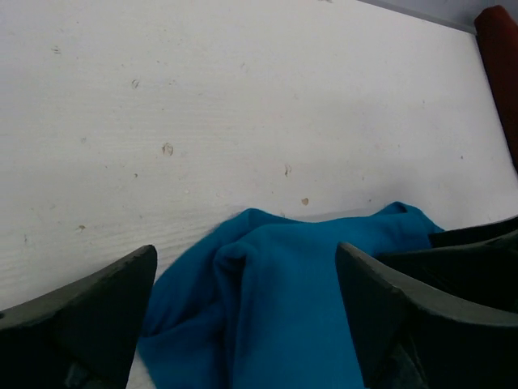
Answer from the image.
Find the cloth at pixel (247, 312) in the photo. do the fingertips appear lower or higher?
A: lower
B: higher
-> B: higher
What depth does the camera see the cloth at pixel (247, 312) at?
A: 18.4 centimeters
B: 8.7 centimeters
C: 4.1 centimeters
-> A: 18.4 centimeters
